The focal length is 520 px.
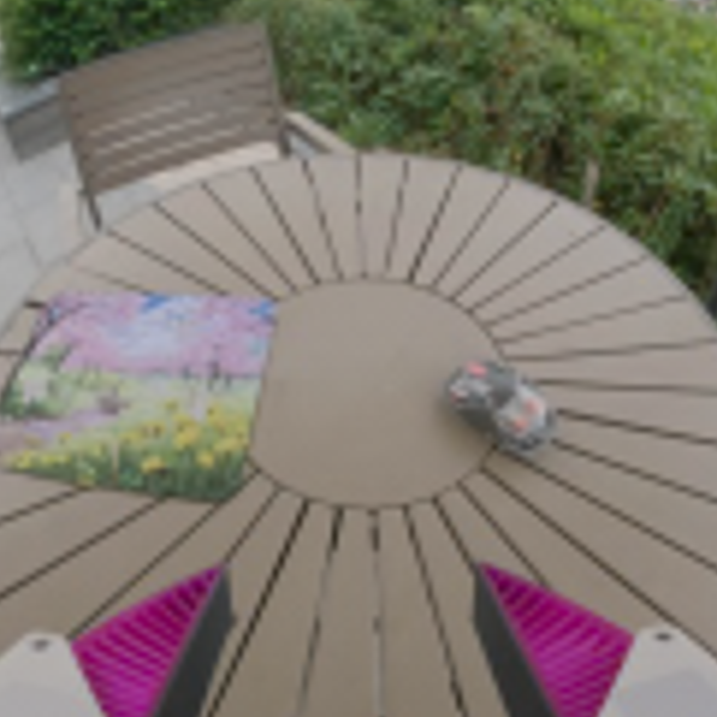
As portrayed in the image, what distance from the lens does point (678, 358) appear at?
0.477 m

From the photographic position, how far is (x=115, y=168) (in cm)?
99.4

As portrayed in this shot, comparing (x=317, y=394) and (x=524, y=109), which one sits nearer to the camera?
(x=317, y=394)

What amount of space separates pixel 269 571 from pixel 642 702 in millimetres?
304

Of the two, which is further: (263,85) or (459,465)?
(263,85)

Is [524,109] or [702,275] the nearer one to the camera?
[702,275]

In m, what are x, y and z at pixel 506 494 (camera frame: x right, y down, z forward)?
(0.115, 0.105, 0.382)

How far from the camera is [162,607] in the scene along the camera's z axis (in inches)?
4.66

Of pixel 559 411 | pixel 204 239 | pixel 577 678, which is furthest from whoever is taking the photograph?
pixel 204 239

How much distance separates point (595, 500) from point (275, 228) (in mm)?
454

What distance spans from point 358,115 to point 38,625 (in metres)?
2.460

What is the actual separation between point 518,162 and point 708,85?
93.4 centimetres

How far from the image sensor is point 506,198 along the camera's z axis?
2.162ft

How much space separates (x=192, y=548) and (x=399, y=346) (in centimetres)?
25.5

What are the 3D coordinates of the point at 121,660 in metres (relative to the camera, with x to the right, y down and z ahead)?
(-0.053, 0.067, 0.092)

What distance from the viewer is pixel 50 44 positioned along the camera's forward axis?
232.4 cm

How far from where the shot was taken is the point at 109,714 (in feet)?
0.239

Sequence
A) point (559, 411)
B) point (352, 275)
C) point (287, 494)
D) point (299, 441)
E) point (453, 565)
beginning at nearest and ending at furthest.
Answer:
point (453, 565) → point (287, 494) → point (299, 441) → point (559, 411) → point (352, 275)

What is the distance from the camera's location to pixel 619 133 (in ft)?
5.137

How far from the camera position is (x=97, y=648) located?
9.5cm

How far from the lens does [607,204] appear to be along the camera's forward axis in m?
1.687

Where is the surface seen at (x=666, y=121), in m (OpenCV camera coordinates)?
(1.029, -0.805, 1.374)

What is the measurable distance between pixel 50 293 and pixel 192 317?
195 millimetres
